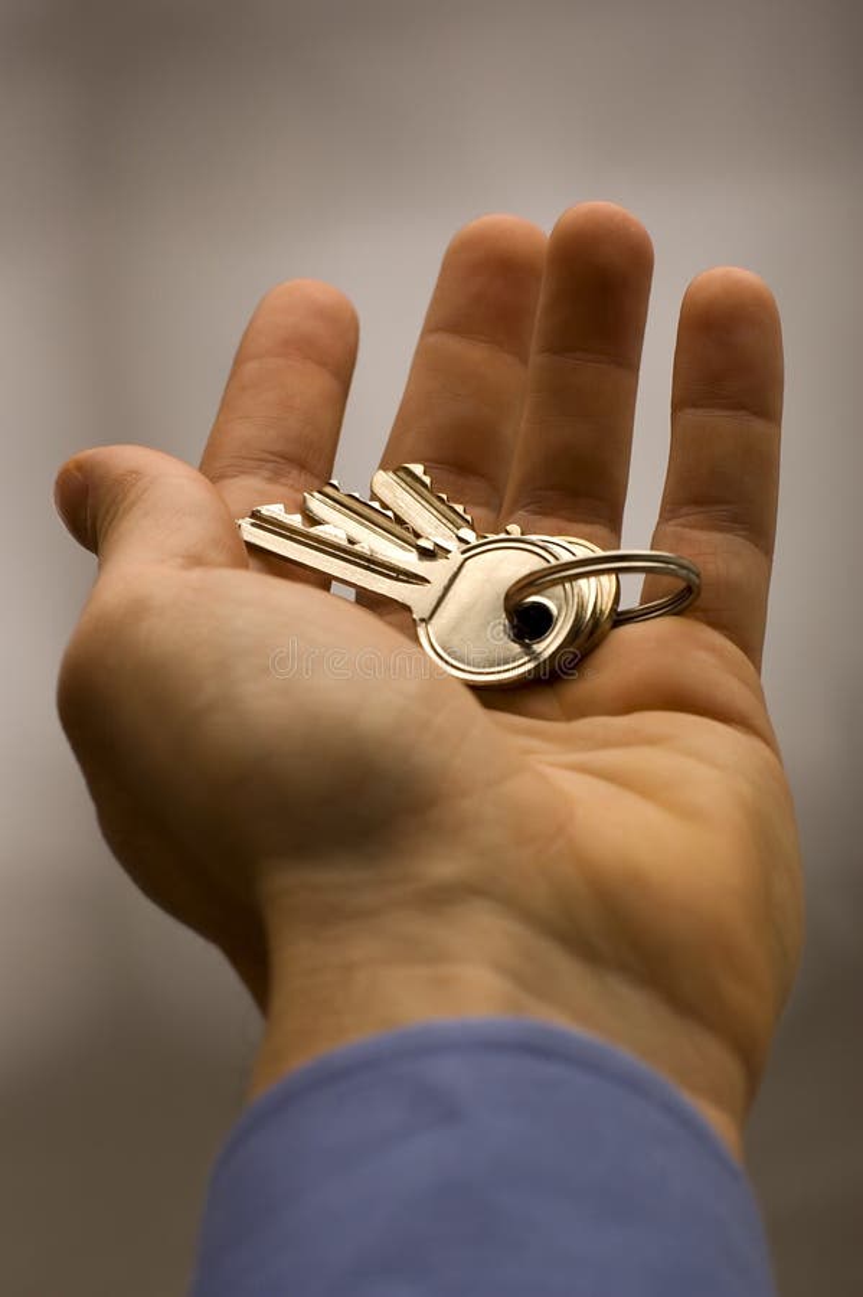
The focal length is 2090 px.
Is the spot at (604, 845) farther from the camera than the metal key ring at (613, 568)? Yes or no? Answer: no
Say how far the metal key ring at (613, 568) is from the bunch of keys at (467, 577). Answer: Around 2.9 centimeters, point to point.
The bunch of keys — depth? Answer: Approximately 32.2 centimeters.
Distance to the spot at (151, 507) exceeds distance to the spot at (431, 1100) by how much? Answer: Close to 6.5 centimeters.
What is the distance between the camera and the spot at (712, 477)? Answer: 32.5 centimeters.
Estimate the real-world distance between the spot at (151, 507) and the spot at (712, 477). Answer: Roughly 8.9 centimeters in a straight line.
